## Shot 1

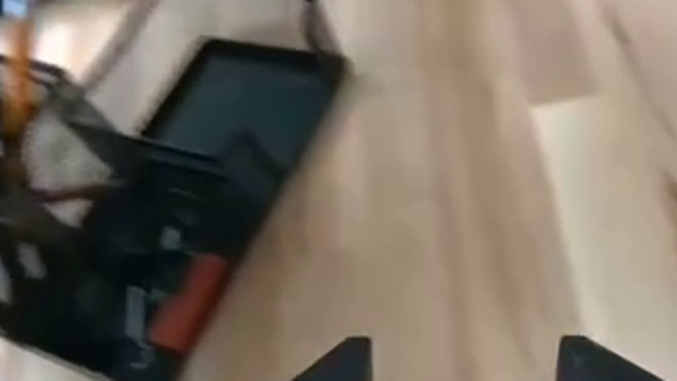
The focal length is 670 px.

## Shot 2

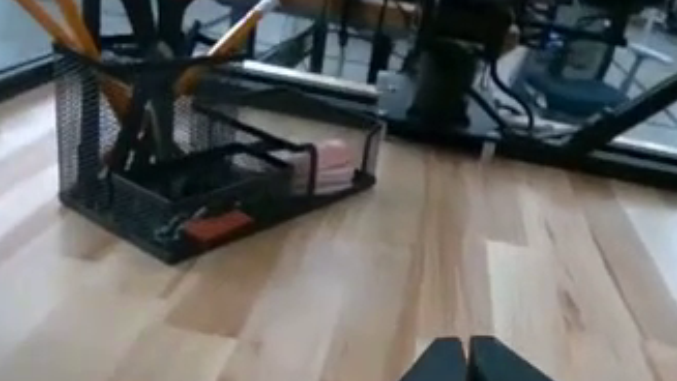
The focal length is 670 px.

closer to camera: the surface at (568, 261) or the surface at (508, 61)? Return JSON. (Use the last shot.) {"answer": "surface at (568, 261)"}
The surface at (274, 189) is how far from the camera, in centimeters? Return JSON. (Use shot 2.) {"answer_cm": 45.5}
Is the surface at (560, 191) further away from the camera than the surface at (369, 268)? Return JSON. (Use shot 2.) {"answer": true}
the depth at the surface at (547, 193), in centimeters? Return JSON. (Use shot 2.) {"answer_cm": 59.0}
